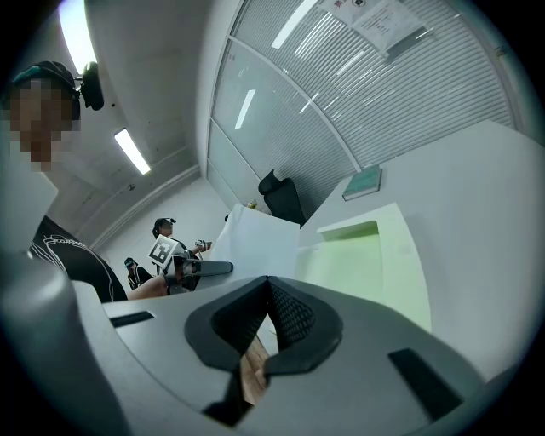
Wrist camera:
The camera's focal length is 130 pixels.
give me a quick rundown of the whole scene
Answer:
It's an indoor office-like room with a white table, a glass partition with blinds and bright ceiling lights. A dark gripper is in the foreground, with a pale green tray-like item and a small teal item on the table. Several people in dark clothes and caps are on the left, one of them close to the camera with a blurred face.
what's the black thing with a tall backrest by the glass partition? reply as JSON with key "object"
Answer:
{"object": "office chair"}
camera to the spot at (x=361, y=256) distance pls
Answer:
about 0.26 meters
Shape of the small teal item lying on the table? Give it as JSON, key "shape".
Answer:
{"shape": "rectangular"}
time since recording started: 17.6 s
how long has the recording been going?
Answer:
The recording has been going for 17.6 s.
